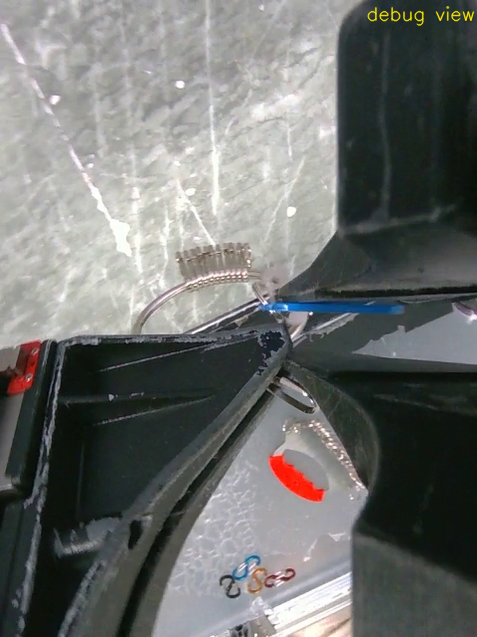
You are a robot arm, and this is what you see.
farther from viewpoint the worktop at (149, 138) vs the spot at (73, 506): The worktop at (149, 138)
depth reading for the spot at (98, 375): 0.14 m
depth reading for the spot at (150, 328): 0.43 m
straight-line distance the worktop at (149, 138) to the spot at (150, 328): 0.19 m
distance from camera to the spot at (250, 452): 0.51 m
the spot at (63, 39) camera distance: 0.33 m
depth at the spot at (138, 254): 0.40 m
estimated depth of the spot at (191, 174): 0.38 m
